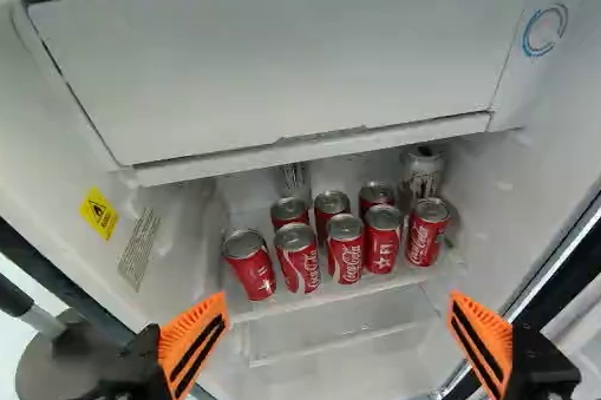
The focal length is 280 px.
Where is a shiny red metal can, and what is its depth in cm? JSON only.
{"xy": [295, 249], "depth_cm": 36.7}
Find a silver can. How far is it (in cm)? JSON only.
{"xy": [424, 162], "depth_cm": 41.1}
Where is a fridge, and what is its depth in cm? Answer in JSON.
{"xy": [143, 84], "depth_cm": 18.6}
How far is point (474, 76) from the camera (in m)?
0.244
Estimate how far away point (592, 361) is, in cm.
24.3
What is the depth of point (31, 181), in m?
0.155
